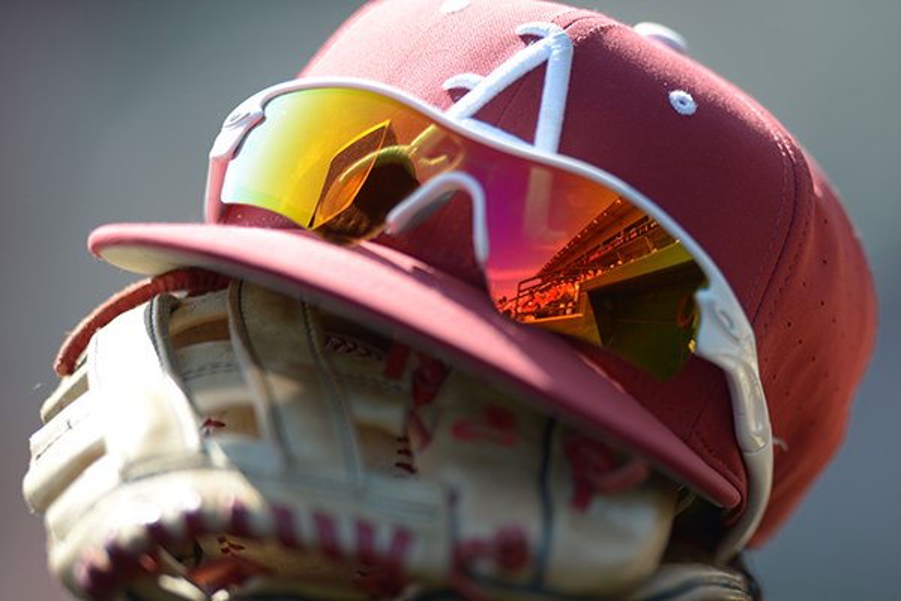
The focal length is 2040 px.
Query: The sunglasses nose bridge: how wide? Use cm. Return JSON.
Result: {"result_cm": 2.1}
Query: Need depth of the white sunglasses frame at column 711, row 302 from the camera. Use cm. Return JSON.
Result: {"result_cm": 47.9}
